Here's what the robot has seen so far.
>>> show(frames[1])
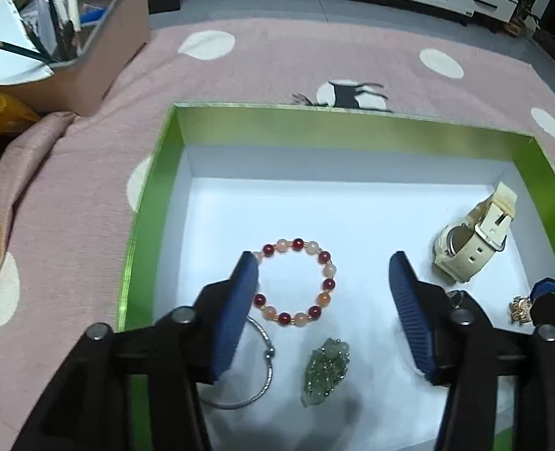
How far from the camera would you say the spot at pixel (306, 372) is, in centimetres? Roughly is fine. 16 centimeters.
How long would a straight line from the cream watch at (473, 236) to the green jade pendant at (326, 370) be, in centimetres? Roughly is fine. 12 centimeters.
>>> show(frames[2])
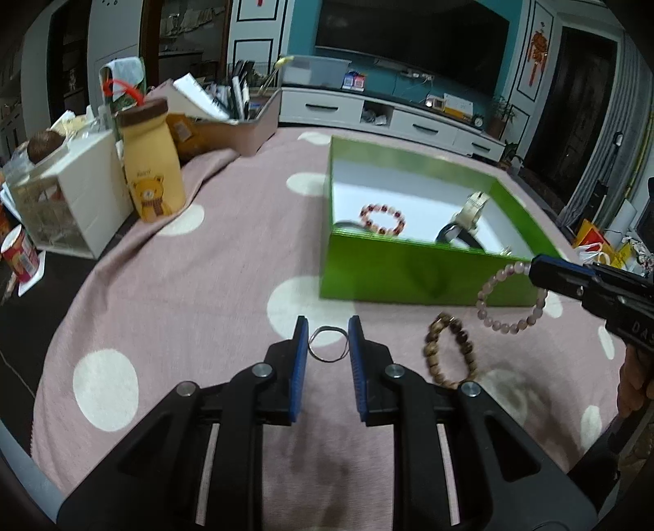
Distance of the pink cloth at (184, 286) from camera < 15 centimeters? Nope.
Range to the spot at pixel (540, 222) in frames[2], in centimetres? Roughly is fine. 42 centimeters.
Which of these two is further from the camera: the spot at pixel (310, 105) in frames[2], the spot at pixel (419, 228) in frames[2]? The spot at pixel (310, 105) in frames[2].
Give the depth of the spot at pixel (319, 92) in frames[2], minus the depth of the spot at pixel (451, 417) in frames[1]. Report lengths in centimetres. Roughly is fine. 145 centimeters.
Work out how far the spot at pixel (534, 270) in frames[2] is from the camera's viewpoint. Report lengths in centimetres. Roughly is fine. 12 centimeters.
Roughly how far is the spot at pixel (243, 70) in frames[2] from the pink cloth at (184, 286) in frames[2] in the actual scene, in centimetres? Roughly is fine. 43 centimeters.
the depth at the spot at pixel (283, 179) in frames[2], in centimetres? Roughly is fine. 34 centimeters.
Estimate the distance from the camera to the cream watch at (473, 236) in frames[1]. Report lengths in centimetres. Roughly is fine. 15 centimeters.
